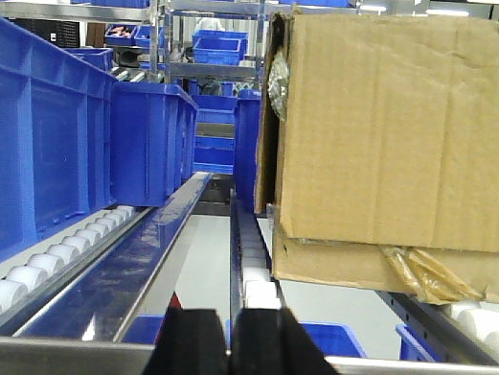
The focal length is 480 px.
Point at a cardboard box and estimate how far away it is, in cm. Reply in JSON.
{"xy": [400, 143], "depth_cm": 33.1}
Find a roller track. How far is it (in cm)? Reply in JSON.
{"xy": [66, 252], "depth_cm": 42.4}
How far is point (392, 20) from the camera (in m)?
0.324
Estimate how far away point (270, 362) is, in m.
0.091
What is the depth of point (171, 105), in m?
0.660
